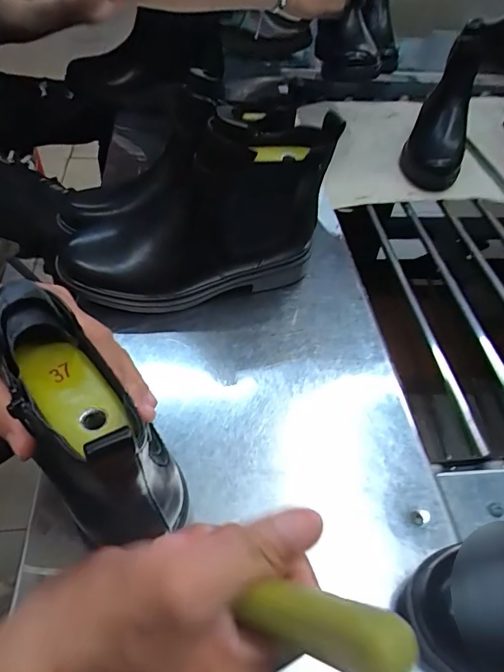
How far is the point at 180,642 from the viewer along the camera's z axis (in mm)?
177

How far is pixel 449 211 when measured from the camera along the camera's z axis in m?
0.714

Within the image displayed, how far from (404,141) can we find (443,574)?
0.709 meters

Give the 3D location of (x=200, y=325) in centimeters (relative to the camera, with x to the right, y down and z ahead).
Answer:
(-5.1, -1.1, 44.6)

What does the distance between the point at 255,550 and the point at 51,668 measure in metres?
0.094

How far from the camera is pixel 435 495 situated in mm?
342

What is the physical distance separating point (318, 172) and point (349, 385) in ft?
0.626

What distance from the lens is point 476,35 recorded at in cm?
68.6

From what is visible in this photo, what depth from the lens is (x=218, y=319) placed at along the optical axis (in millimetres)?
452

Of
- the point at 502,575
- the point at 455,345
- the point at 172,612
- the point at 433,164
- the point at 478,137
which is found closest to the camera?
the point at 172,612

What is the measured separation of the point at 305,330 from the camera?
44.8cm

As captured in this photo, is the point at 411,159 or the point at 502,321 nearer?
the point at 411,159

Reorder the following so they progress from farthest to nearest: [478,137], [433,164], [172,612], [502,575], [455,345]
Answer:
[455,345] > [478,137] > [433,164] > [502,575] > [172,612]

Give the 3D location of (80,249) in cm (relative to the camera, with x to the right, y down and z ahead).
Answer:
(-16.5, -8.4, 43.5)

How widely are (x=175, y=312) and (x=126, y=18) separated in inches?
23.84

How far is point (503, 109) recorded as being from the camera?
2.972ft

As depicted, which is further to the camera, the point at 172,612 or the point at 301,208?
the point at 301,208

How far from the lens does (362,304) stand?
48.0 centimetres

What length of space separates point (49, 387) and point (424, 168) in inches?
26.63

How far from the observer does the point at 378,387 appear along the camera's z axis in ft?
1.317

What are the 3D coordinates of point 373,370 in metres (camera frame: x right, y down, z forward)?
(0.111, 0.031, 0.415)

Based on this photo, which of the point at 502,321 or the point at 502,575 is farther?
the point at 502,321

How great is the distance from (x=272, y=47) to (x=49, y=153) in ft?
3.727
